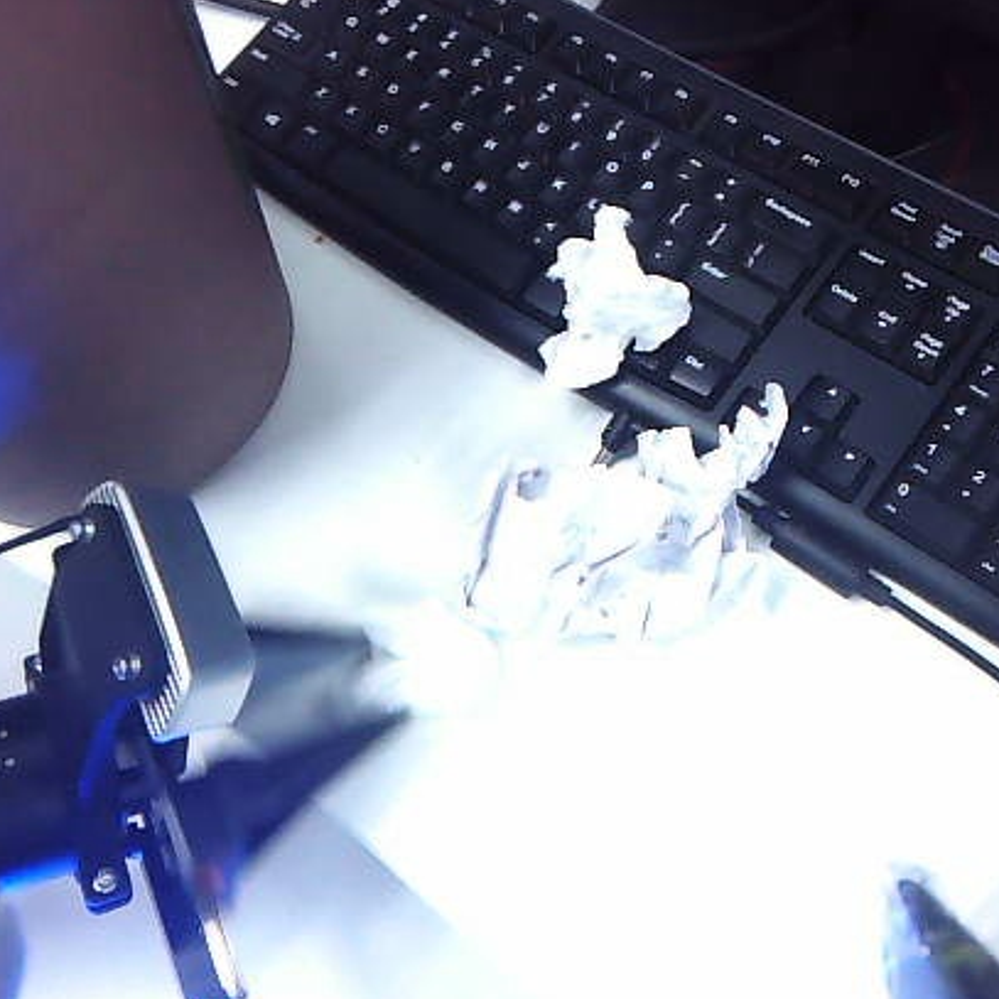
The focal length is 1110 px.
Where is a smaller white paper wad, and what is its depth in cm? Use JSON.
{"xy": [612, 300], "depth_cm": 42.2}
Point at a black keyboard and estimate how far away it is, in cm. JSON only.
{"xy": [931, 391], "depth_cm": 42.7}
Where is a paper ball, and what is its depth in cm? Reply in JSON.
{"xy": [612, 541], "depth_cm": 42.7}
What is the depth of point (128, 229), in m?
0.352
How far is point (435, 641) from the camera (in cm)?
42.5
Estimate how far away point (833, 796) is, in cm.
38.9
